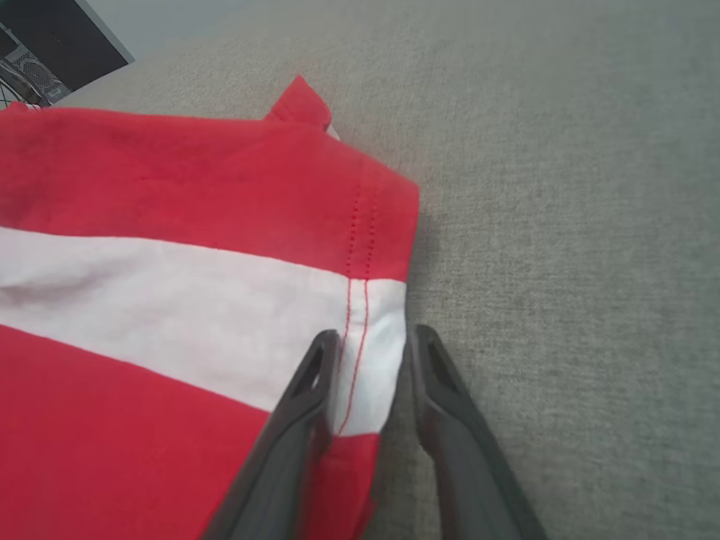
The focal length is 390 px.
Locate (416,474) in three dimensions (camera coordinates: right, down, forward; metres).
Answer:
(0.014, 0.051, 0.093)

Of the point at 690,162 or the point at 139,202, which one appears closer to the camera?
the point at 690,162

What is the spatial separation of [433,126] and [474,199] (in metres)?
0.04

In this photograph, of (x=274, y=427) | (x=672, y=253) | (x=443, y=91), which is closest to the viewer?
(x=274, y=427)

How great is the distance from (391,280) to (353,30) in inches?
7.11

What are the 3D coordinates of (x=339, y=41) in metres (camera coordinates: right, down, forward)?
(-0.011, -0.124, 0.226)

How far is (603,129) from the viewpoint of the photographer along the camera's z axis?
121 mm

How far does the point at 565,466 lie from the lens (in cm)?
8.2

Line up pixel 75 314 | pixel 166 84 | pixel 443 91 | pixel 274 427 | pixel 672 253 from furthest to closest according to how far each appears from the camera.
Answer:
1. pixel 166 84
2. pixel 443 91
3. pixel 75 314
4. pixel 672 253
5. pixel 274 427

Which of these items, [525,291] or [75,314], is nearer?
[525,291]

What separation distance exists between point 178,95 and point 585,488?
1.027 feet

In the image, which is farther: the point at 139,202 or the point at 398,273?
the point at 139,202

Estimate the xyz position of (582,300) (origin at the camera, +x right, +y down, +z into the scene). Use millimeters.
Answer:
(56, 8, 97)

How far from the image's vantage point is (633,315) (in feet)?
0.30

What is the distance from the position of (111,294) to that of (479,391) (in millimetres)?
123

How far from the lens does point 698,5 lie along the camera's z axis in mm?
136

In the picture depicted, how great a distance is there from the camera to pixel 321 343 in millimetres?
93

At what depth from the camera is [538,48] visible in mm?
154

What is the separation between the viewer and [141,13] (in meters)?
0.75

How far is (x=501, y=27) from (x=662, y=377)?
0.508 ft

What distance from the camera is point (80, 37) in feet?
4.71

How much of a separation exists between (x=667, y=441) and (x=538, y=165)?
8.3 cm

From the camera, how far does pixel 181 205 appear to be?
0.452 ft
